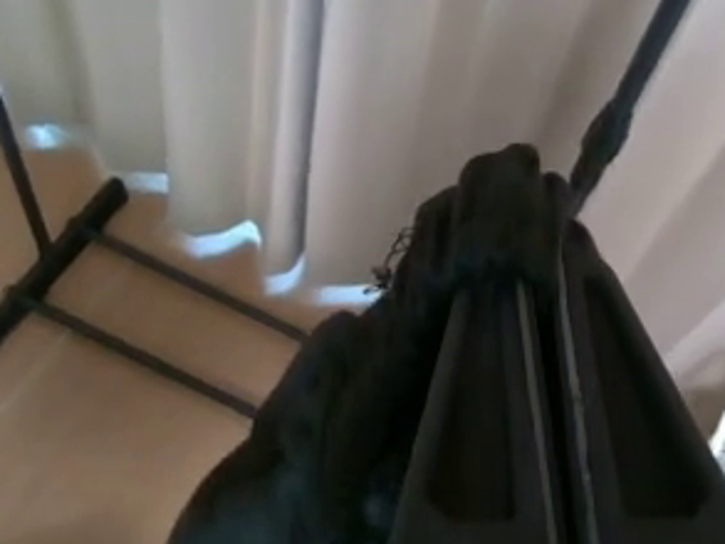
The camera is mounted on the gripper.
Q1. What's the 3D distance the spot at pixel 332,270 to the spot at pixel 263,344, in feet?
A1. 0.6

Q2. Assess if the spot at pixel 280,302 is at a larger distance from the camera than the spot at pixel 399,132. (Y/N)
A2. Y.

Q3. Distance of the spot at pixel 572,110 relative to the spot at pixel 280,302, in feet?
A3. 2.3

Q4. What depth does the camera see the spot at pixel 11,342 at, in feet?
A4. 4.6

